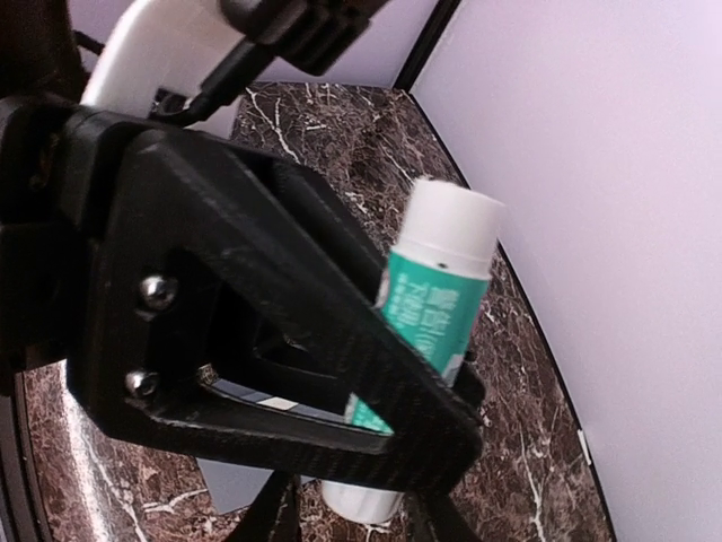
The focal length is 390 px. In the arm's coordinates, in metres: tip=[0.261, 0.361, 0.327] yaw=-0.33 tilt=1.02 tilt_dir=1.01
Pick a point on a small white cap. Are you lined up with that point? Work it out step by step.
Small white cap: pixel (359, 505)
Where the gripper would land if lowered vertically: (351, 468)
Offset right in the picture ≈ -0.007 m (measured parallel to the ground, though from here the point appears right of the landing spot)
Offset up in the picture ≈ -0.009 m
Picture right, in the arm's axes = (cos(yaw), sin(yaw)) = (cos(-0.33), sin(-0.33)) = (0.946, -0.324)
Picture up, in the arm's axes = (-sin(yaw), cos(yaw)) = (0.324, 0.946)
Move = offset right · picture right + offset up · picture up = -0.007 · (0.946, -0.324) + (-0.009) · (0.324, 0.946) = (-0.010, -0.006) m
New position = tip + move = (0.261, 0.361) + (-0.010, -0.006) = (0.251, 0.355) m
Length of the move = √((-0.010)² + (-0.006)²) = 0.012 m
Lined up (within 0.02 m)? 0.012 < 0.02, so yes
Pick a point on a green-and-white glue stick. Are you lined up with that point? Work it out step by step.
Green-and-white glue stick: pixel (434, 282)
Where the gripper would land if lowered vertically: (351, 468)
Offset right in the picture ≈ -0.006 m (measured parallel to the ground, though from here the point appears right of the landing spot)
Offset up in the picture ≈ 0.027 m
Picture right, in the arm's axes = (cos(yaw), sin(yaw)) = (cos(-0.33), sin(-0.33)) = (0.946, -0.324)
Picture up, in the arm's axes = (-sin(yaw), cos(yaw)) = (0.324, 0.946)
Move = offset right · picture right + offset up · picture up = -0.006 · (0.946, -0.324) + 0.027 · (0.324, 0.946) = (0.003, 0.027) m
New position = tip + move = (0.261, 0.361) + (0.003, 0.027) = (0.264, 0.388) m
Length of the move = √(0.003² + 0.027²) = 0.027 m
Lined up (within 0.02 m)? 0.027 ≥ 0.02, so no
